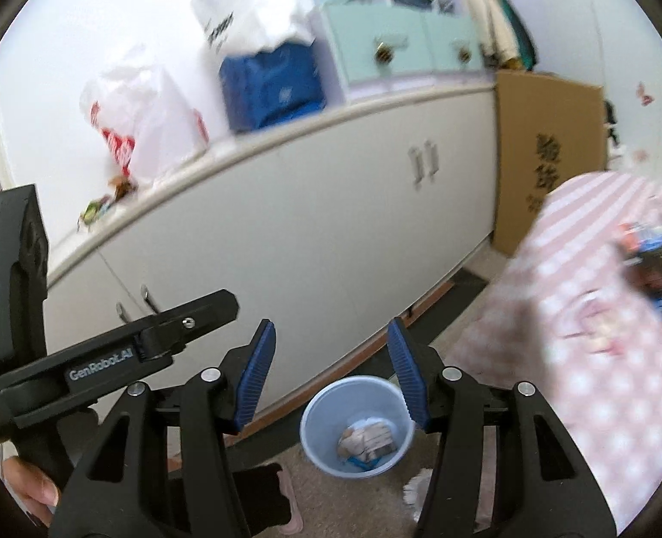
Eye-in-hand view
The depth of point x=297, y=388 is 79 centimetres.
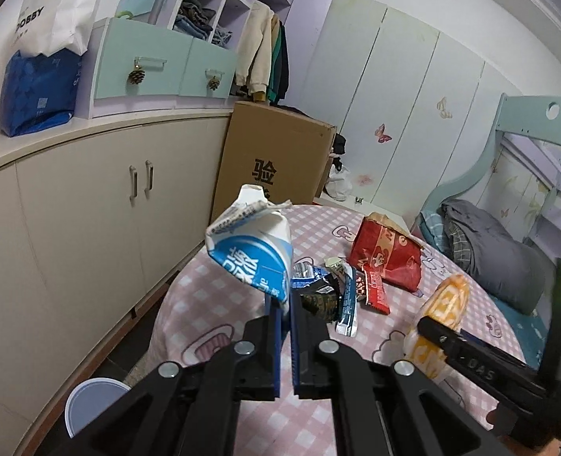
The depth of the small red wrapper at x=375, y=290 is 26 centimetres.
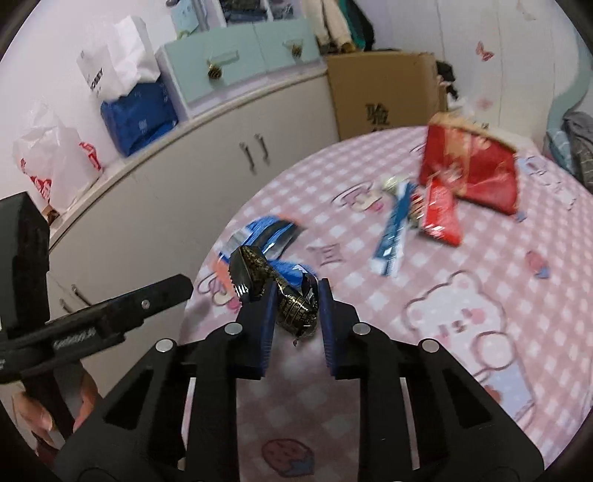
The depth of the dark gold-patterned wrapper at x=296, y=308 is 12 centimetres.
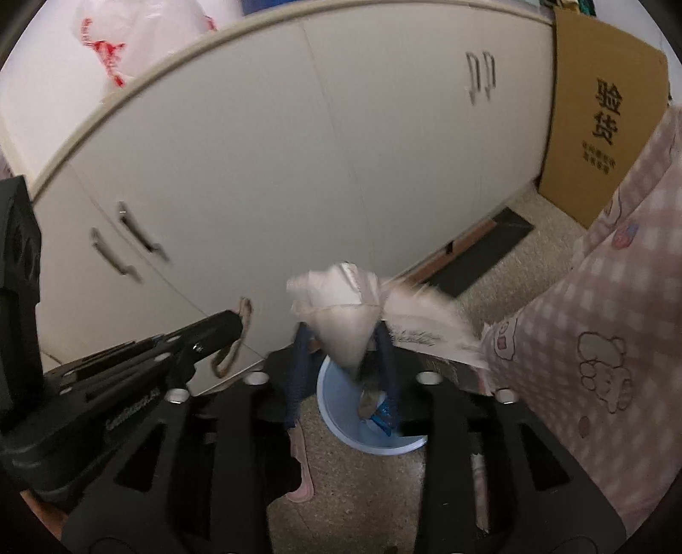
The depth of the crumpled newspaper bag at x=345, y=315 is 12 centimetres.
